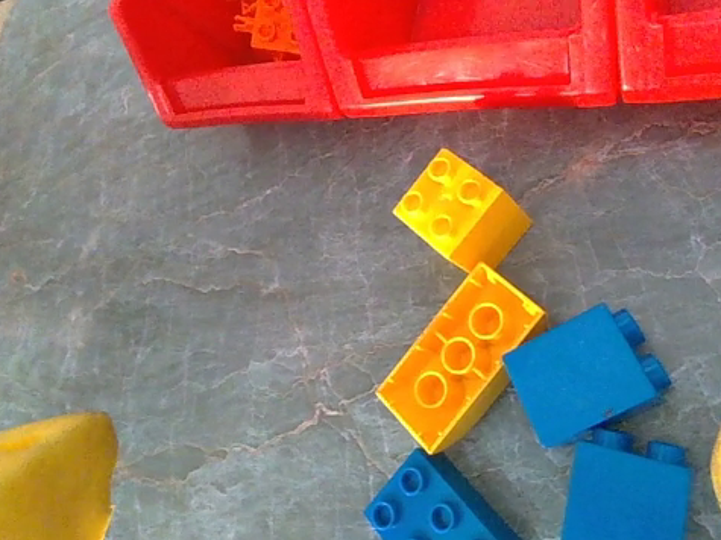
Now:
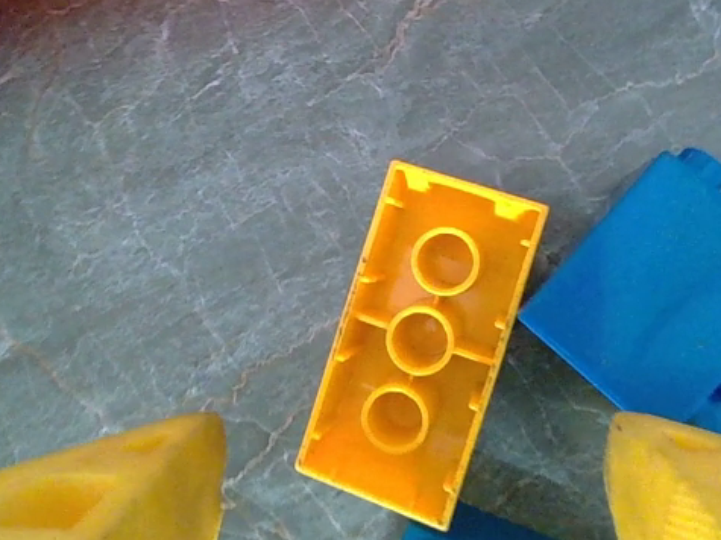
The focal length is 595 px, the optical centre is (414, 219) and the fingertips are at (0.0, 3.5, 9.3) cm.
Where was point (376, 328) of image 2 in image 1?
[440, 341]
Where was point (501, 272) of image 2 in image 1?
[509, 336]
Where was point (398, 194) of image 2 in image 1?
[478, 279]
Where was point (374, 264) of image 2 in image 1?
[451, 309]
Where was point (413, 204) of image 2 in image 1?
[485, 287]
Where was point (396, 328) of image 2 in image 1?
[449, 345]
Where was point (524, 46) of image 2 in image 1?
[587, 227]
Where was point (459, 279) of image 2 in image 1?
[488, 332]
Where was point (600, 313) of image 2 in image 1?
[537, 369]
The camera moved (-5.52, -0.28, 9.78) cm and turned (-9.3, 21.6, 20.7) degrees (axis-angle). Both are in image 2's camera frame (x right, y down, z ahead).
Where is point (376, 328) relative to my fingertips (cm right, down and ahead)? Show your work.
Same point in image 1: (440, 341)
Lens distortion: small
With the camera's turn undone = (440, 341) rotated by (9.3, -21.6, -20.7) degrees = (241, 271)
Shift in x = 241 - 376 = -135 px
Pixels from centre = 241 - 414 = -173 px
Depth = (focal length * move right - pixels from centre * move ahead) / shift = (595 * (-5.52) - (-173) * 9.78) / (-135) = (-3284.4 - (-1691.94)) / (-135) = -1592.46 / (-135) = 11.8 cm
Right of the camera = (x - centre x) * depth / focal length = (376 - 414) * 11.8 / 595 = -0.8 cm
Down from the camera = (y - centre y) * depth / focal length = (328 - 219) * 11.8 / 595 = 2.2 cm
Offset = (right, down, depth) - fingertips = (-0.8, 2.2, 11.8) - (0.0, 3.5, 9.3) = (-0.8, -1.3, 2.5) cm
Would closing now pinch that exact spot? no
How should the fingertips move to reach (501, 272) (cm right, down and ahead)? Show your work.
Same point in image 1: (509, 336)
Lens distortion: small
With the camera's turn undone = (509, 336) rotated by (9.3, -21.6, -20.7) degrees = (304, 239)
Shift in x = 304 - 501 = -197 px
Pixels from centre = 304 - 414 = -110 px
Depth = (focal length * move right - pixels from centre * move ahead) / shift = (595 * (-5.52) - (-110) * 9.78) / (-197) = (-3284.4 - (-1075.8)) / (-197) = -2208.6 / (-197) = 11.2 cm
Right of the camera = (x - centre x) * depth / focal length = (501 - 414) * 11.2 / 595 = 1.6 cm
Down from the camera = (y - centre y) * depth / focal length = (272 - 219) * 11.2 / 595 = 1.0 cm
Offset = (right, down, depth) - fingertips = (1.6, 1.0, 11.2) - (0.0, 3.5, 9.3) = (1.6, -2.5, 1.9) cm
Would closing now pinch that exact spot? no
